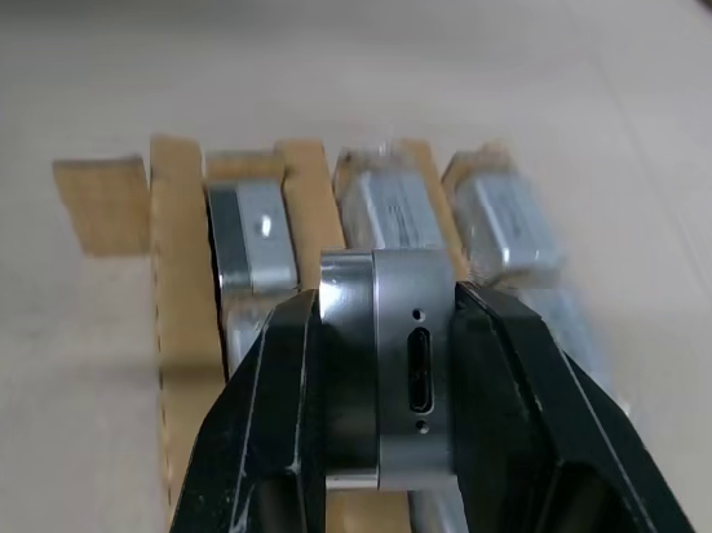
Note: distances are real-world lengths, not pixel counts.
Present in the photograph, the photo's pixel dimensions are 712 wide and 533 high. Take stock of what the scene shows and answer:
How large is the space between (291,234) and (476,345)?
0.331 ft

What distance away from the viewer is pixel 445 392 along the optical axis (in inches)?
3.26

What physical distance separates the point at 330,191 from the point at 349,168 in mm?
11

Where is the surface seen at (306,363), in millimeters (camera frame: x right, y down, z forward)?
(-7, 13, 70)

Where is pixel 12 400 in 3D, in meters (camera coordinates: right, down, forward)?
(-0.111, 0.044, 0.159)

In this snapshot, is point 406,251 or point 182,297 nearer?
point 406,251

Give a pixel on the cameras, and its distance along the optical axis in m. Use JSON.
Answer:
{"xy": [384, 371], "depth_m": 0.083}

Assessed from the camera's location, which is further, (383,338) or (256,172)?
(256,172)

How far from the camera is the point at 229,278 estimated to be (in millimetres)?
150

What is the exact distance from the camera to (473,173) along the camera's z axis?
0.19m

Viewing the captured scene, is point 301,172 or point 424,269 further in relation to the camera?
point 301,172

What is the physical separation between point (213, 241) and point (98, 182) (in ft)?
0.14

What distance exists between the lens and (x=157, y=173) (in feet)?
0.54

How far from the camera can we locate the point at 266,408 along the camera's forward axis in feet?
0.21

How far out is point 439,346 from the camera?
0.273ft

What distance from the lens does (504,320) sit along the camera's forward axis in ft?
0.24

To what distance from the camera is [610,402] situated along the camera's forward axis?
65 mm

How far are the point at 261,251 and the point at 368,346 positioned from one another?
0.264 ft
